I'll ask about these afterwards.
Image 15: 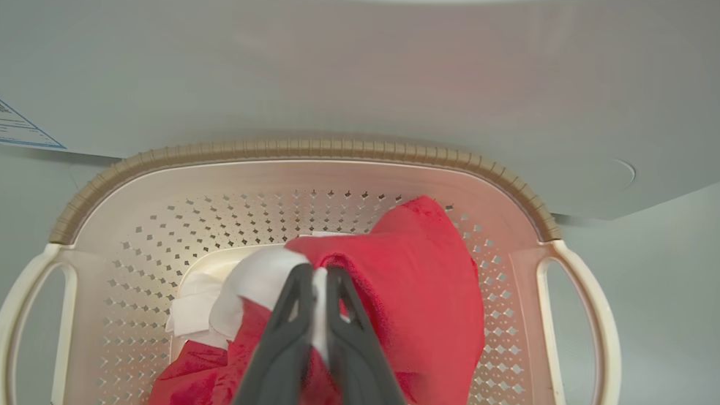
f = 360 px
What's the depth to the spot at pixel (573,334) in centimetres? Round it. 41
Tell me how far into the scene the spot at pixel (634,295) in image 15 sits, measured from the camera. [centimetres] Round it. 47
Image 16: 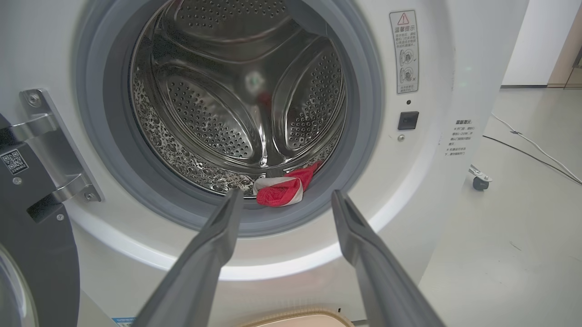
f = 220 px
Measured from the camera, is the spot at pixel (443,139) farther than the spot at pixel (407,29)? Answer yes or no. yes
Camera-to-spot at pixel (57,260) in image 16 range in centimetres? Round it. 23
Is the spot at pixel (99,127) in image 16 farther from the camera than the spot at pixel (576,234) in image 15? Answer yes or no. no
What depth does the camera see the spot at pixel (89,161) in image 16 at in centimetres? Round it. 26
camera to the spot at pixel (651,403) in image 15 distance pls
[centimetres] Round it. 43
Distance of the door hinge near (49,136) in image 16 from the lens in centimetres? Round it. 23
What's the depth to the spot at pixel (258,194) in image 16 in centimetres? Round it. 35
